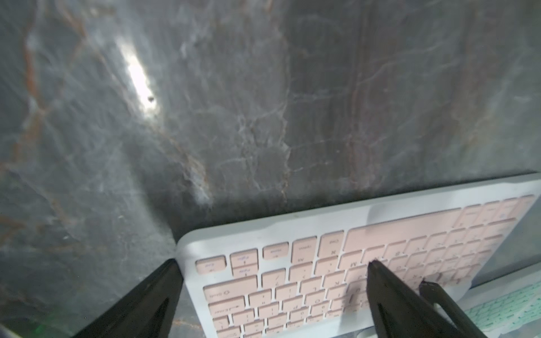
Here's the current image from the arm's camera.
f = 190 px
- Is the grey marbled tabletop at x=234, y=117 more distant from the camera than 40 millimeters? Yes or no?
- yes
- Given 100 millimeters, is the surface at x=228, y=88 nearer the camera than that? Yes or no?
- yes
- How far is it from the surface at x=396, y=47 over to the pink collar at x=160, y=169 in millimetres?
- No pink collar in view, so I can't say.
